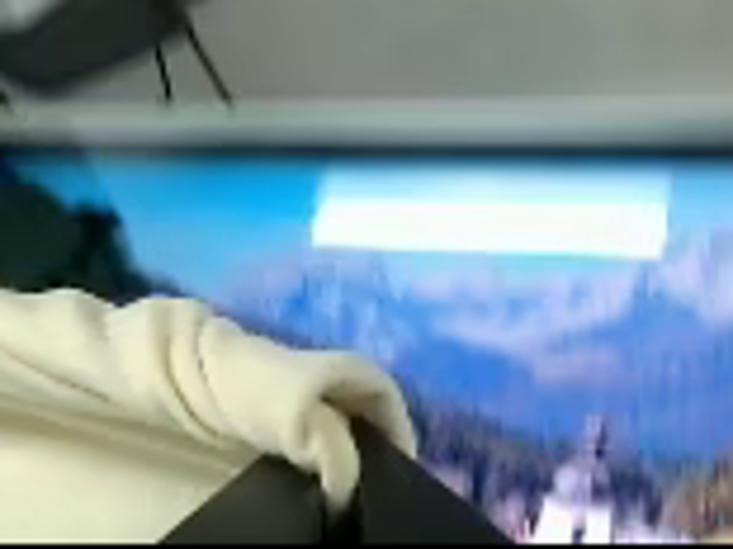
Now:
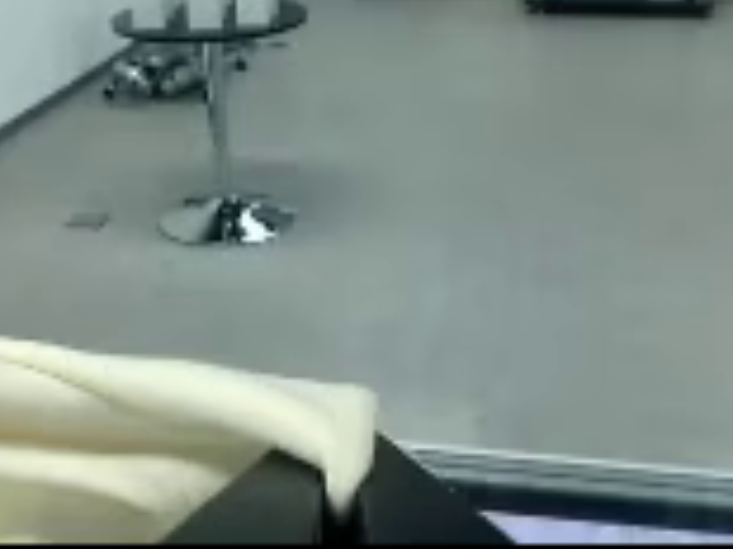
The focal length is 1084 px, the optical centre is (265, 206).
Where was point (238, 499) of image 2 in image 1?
on the gripper
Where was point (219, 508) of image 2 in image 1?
on the gripper
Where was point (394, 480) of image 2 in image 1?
on the gripper
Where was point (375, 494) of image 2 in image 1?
on the gripper
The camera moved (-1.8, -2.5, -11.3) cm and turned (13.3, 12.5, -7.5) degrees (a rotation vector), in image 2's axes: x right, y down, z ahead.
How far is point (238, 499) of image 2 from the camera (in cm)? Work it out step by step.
Same point in image 1: it moves with the camera, so can't triangulate
Estimated depth ≈ 15.1 cm
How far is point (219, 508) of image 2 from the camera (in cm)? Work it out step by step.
Same point in image 1: it moves with the camera, so can't triangulate
Estimated depth ≈ 14.7 cm
